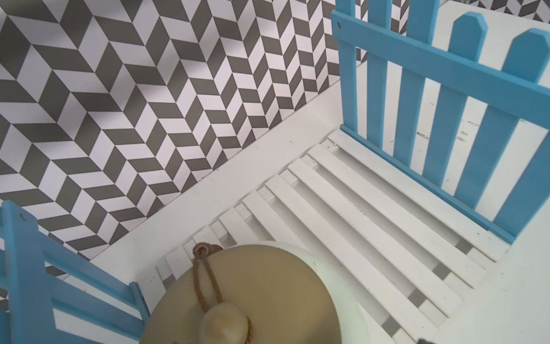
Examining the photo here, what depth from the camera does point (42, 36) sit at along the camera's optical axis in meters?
0.25

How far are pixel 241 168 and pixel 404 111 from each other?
0.674 ft

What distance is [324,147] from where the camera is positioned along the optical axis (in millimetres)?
367

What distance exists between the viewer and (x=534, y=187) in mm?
207

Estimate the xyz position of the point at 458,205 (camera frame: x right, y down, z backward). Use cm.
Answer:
(17.9, 3.1, -27.5)

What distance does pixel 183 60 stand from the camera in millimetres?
319

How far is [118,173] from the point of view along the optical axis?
33.4 cm

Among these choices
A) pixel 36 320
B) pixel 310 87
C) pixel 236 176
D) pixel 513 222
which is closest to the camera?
pixel 36 320

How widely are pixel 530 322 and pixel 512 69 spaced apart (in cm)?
18.5

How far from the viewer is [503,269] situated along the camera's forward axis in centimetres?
24.6

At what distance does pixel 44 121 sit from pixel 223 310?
0.825ft

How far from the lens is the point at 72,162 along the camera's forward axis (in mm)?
302

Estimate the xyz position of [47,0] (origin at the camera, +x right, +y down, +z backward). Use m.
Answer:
(-0.173, -0.122, -0.240)

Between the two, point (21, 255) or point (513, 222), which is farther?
point (513, 222)

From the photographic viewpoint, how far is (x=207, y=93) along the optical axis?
351 millimetres

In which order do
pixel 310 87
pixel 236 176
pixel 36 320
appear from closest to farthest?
pixel 36 320 < pixel 236 176 < pixel 310 87

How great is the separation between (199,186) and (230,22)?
18.7cm

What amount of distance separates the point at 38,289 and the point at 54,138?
0.17 metres

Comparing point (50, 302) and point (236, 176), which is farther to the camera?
point (236, 176)

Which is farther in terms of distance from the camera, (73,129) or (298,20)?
(298,20)

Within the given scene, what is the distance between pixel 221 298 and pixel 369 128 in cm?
25.5

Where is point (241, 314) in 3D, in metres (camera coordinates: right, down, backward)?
(-0.015, 0.062, -0.133)

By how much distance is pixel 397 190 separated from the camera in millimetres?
302
